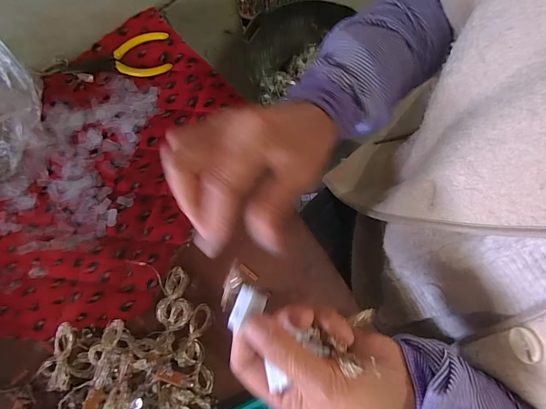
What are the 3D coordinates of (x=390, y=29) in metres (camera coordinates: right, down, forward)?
(0.105, -0.157, 0.291)

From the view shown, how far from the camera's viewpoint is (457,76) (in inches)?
9.77

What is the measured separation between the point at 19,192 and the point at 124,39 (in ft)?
0.67

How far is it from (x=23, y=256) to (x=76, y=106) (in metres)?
0.17

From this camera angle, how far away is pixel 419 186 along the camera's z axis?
0.882 ft

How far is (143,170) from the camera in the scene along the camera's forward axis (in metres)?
0.34

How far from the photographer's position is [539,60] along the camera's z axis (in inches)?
7.54

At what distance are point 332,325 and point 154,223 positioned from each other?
0.20 meters

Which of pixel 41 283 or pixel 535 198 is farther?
pixel 41 283

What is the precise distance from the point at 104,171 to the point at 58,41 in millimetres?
155

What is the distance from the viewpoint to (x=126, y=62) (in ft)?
1.21

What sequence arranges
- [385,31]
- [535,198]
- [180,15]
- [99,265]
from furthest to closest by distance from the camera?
[180,15], [99,265], [385,31], [535,198]

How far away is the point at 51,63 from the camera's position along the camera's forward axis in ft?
1.21

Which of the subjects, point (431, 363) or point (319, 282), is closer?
point (431, 363)

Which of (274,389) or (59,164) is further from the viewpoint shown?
(59,164)

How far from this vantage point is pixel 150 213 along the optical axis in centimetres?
33.5

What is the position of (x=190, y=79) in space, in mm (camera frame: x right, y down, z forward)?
(-91, -138, 359)

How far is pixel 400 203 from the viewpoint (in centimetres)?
29.0

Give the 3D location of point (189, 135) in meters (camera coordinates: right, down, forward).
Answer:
(-0.059, -0.048, 0.228)

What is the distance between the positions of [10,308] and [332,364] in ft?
1.06

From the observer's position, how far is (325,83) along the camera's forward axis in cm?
26.6

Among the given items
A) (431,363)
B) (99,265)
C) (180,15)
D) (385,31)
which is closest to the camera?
(431,363)

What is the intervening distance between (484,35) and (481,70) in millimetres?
23
